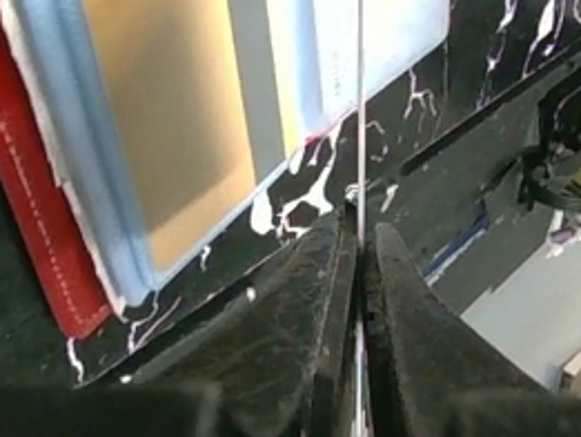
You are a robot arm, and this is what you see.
| distance camera to the surface at [508, 228] (millimetres) | 441 |
| the surface at [355, 56] depth (millimetres) | 242 |
| camera-to-surface at [283, 137] distance (millimetres) | 232 |
| the surface at [110, 41] or the surface at [453, 16] in front | surface at [110, 41] |
| closer to camera (the surface at [43, 217] vs the surface at [455, 125]) | surface at [43, 217] |
| the surface at [110, 41] → the surface at [508, 228] length (millimetres) | 312 |
